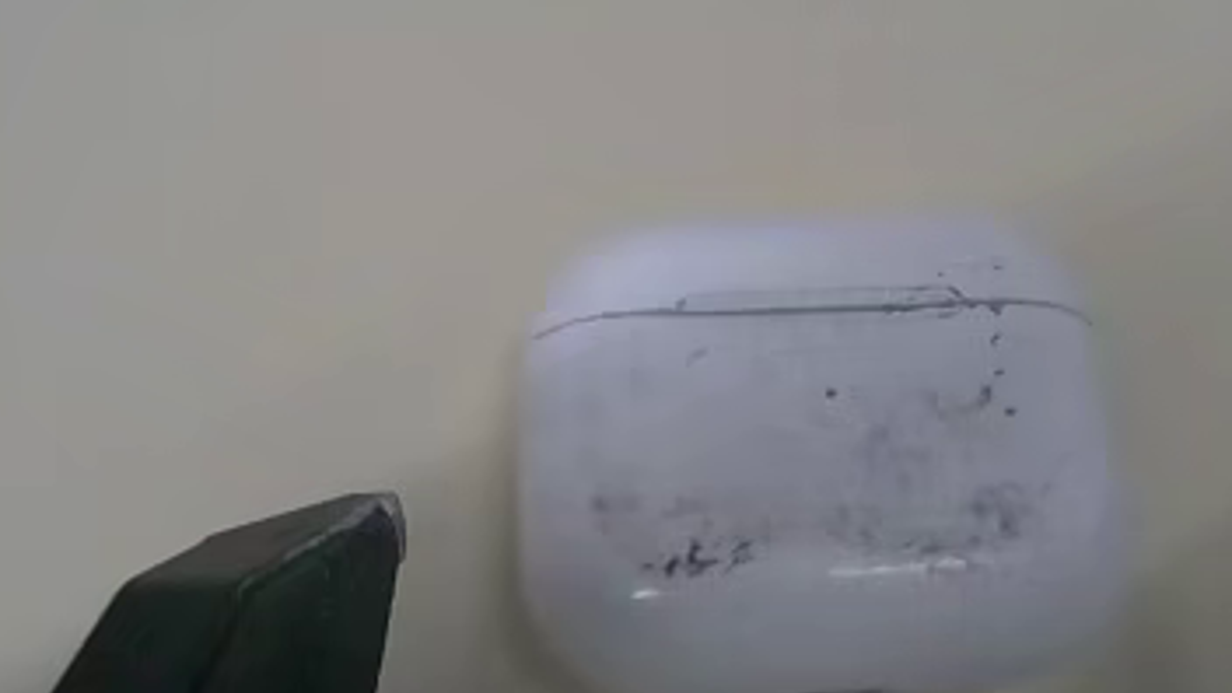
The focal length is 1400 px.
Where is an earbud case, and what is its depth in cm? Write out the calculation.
Position in the image: (817, 463)
Opposite edges: (516, 473), (1114, 451)
Apparent span = sqrt((1114 - 516)^2 + (473 - 451)^2) = 598 px
Actual span: about 4.6 cm
Distance from the camera = focal length * actual span / apparent span = 1400 * 4.6 / 598 = 10.8 cm
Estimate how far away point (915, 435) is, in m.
0.10
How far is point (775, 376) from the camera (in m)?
0.11
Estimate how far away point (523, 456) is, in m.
0.11
